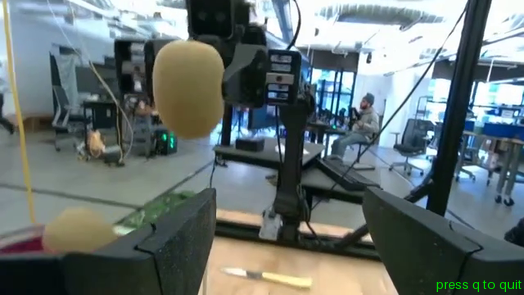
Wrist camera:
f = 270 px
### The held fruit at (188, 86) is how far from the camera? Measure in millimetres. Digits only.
178

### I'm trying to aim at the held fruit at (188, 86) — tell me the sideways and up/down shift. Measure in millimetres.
left by 61, then up by 35

